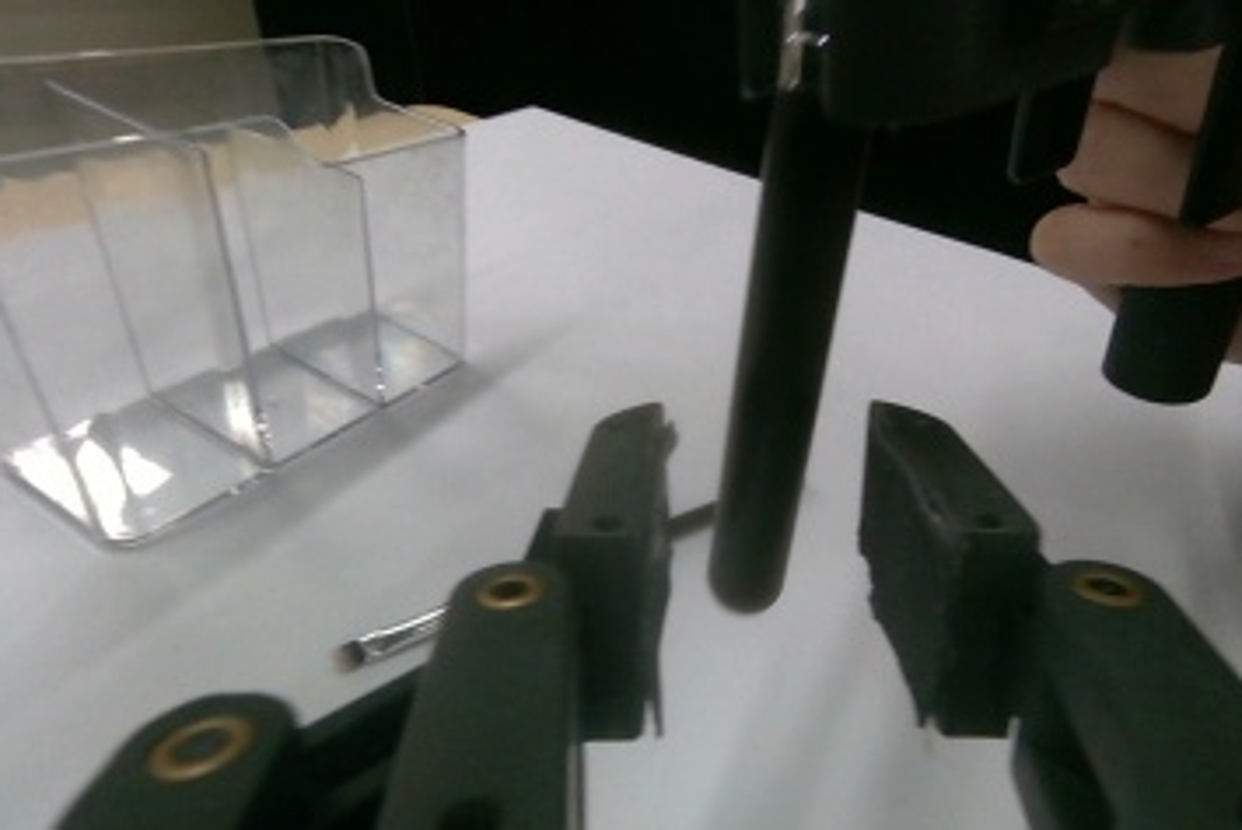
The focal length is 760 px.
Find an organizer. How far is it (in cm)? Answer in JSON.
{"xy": [211, 204], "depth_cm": 17.1}
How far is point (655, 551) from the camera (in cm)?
8.1
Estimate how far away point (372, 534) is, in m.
0.211
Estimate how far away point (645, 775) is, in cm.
16.9
